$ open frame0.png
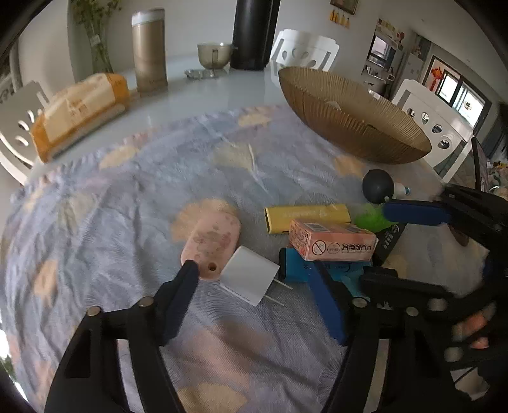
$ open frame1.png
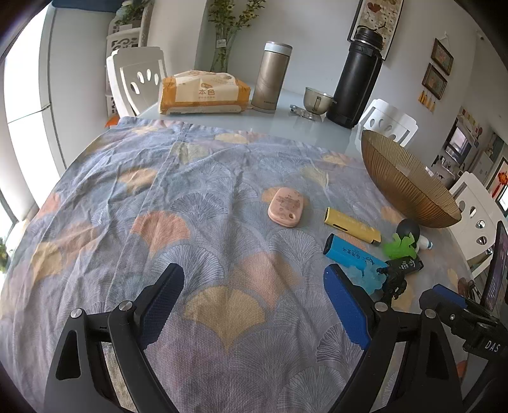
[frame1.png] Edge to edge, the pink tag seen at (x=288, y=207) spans 35 millimetres.
